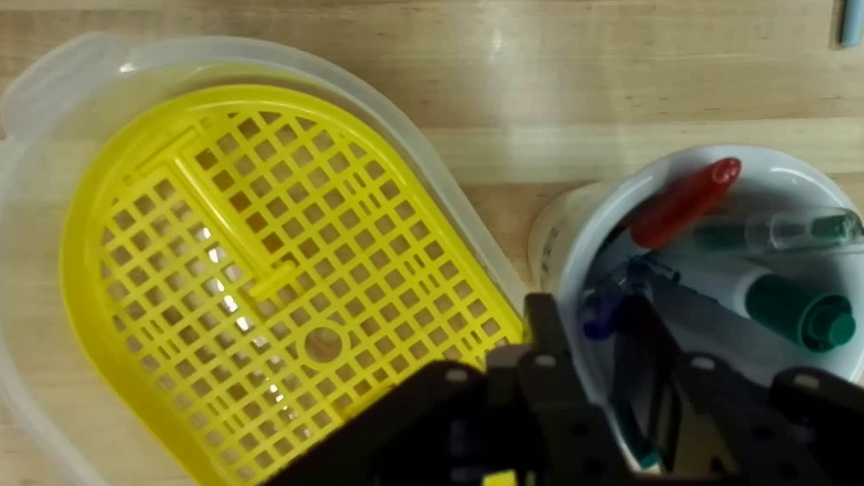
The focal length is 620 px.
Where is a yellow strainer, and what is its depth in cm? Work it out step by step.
Location: (273, 276)
Edges: (111, 383), (408, 168)
Size in the image = sqrt((408 - 111)^2 + (383 - 168)^2) = 367 px
Actual size ≈ 15.7 cm
Distance = focal length * actual size / size in the image = 620 * 15.7 / 367 = 26.5 cm
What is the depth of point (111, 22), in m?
0.262
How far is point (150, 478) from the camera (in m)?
0.303
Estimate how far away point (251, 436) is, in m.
0.280
